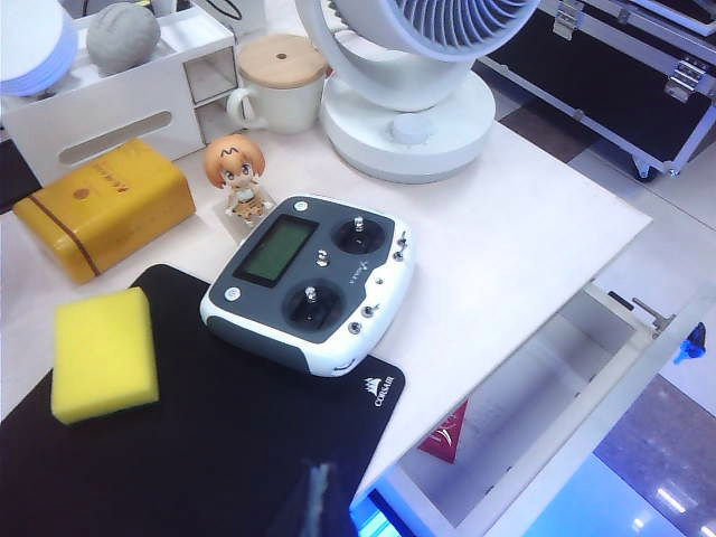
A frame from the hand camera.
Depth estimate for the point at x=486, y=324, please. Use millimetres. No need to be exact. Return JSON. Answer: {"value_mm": 479}
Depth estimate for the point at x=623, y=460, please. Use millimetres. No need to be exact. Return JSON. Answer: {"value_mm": 1178}
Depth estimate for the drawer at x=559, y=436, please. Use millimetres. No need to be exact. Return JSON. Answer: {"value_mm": 559}
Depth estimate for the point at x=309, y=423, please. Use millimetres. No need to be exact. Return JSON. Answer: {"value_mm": 410}
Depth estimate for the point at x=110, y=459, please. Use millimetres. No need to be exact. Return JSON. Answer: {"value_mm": 386}
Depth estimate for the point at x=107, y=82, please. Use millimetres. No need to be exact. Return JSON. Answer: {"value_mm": 481}
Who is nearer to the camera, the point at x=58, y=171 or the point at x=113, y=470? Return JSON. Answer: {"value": "point at x=113, y=470"}
